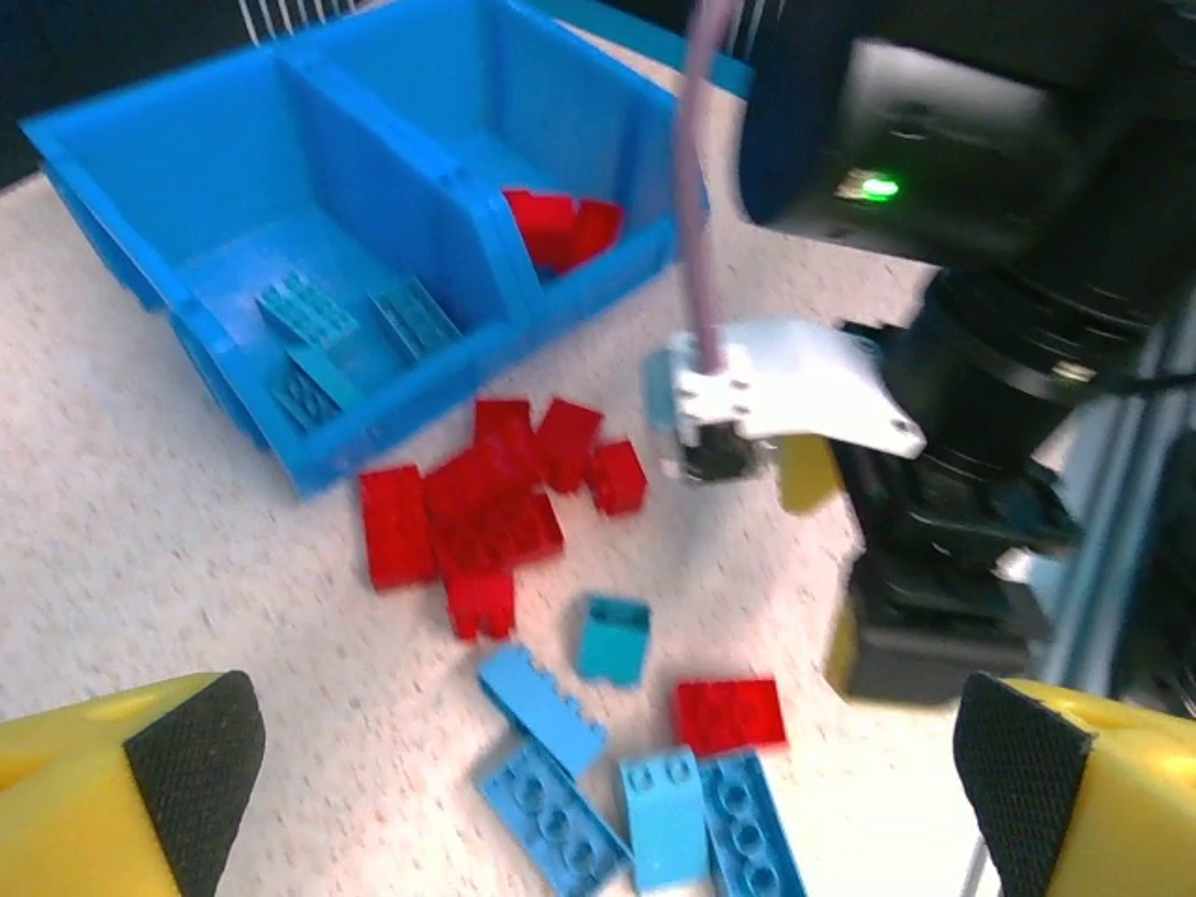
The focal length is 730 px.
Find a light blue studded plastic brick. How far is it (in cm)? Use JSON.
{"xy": [537, 802], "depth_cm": 30.5}
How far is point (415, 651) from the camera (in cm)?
35.6
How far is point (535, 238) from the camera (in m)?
0.45
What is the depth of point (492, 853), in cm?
31.1
